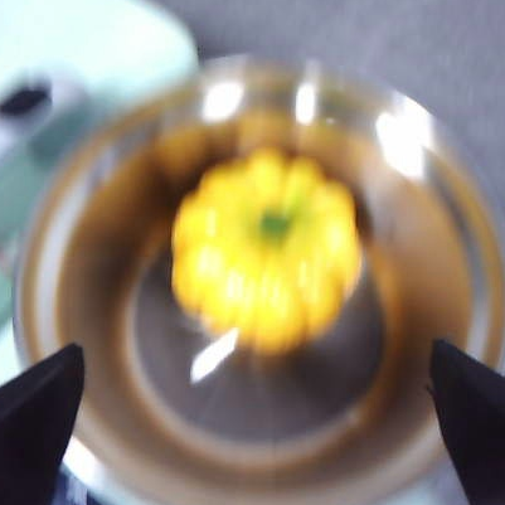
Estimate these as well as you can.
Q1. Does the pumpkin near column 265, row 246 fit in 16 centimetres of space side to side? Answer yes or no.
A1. Yes

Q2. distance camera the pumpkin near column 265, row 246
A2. 22.0 centimetres

